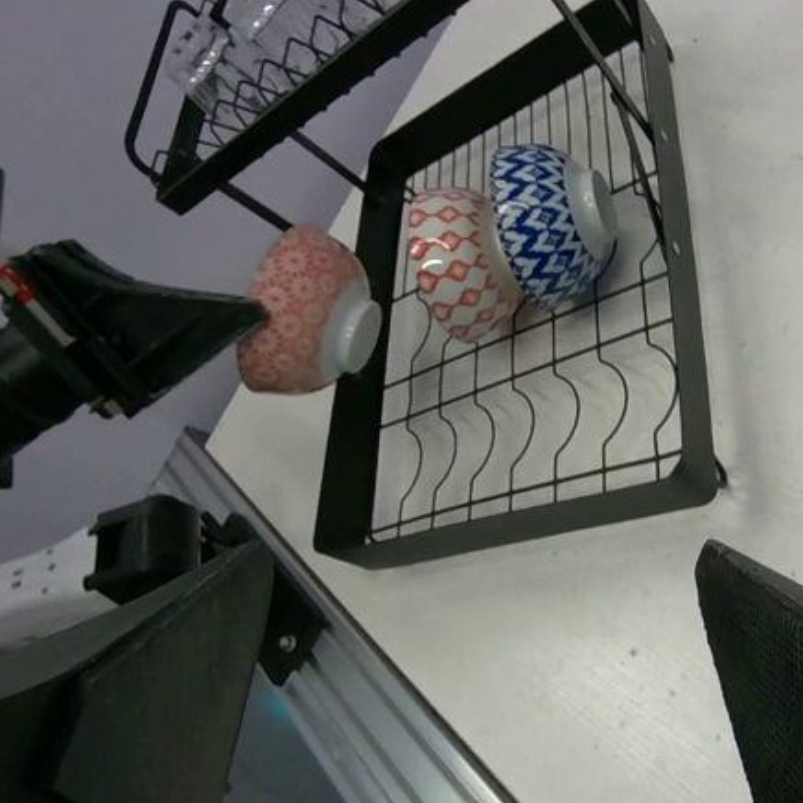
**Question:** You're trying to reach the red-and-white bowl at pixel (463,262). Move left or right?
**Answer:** Left

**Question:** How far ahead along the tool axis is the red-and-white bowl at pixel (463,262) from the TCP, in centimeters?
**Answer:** Roughly 31.8cm

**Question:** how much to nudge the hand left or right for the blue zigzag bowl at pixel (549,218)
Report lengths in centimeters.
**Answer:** Right by 4.0cm

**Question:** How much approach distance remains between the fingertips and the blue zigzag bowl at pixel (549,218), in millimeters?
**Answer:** Roughly 305mm

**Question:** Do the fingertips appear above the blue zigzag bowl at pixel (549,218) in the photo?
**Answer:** No

